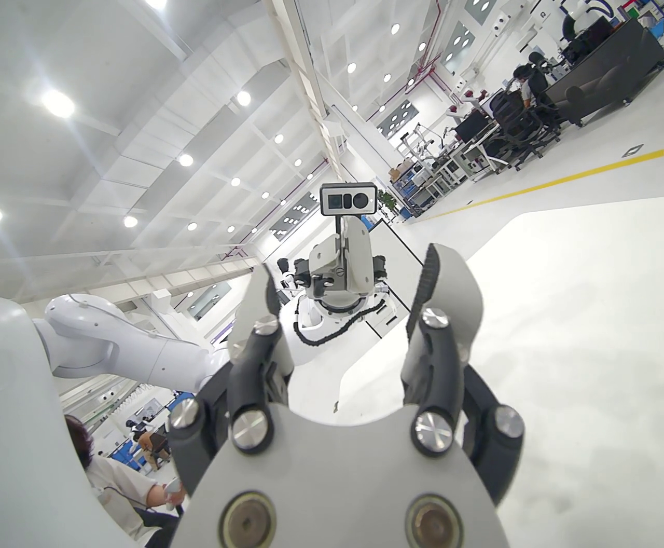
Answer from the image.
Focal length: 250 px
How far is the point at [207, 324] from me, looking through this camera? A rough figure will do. 22 feet
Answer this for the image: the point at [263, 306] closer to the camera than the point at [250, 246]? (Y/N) Y
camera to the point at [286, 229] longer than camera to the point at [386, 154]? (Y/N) Y
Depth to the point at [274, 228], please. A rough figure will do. 23 feet
